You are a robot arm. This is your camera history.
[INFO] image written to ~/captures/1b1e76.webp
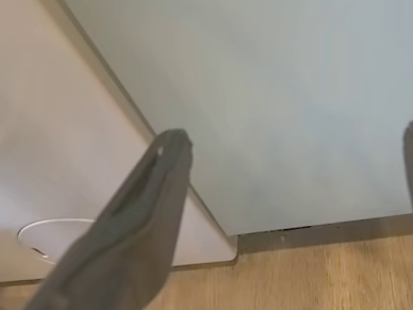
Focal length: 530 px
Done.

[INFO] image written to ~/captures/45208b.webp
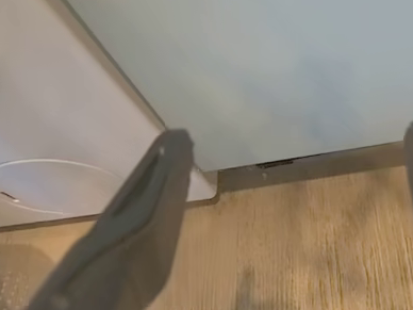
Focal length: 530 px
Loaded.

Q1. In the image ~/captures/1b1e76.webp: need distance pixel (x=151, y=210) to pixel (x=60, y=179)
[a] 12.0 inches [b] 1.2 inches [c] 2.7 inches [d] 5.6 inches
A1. a

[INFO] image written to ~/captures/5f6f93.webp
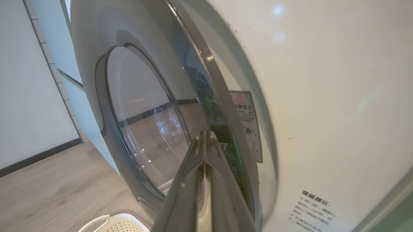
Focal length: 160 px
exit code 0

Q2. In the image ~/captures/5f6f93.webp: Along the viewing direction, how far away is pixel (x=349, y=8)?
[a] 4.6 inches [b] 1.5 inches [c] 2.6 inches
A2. c

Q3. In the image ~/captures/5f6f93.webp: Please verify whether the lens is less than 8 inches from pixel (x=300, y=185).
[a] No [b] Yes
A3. b

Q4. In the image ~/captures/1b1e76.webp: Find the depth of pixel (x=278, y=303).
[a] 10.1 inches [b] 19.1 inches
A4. b

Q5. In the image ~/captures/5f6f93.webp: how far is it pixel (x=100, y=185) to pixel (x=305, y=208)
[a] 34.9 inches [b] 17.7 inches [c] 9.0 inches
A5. a

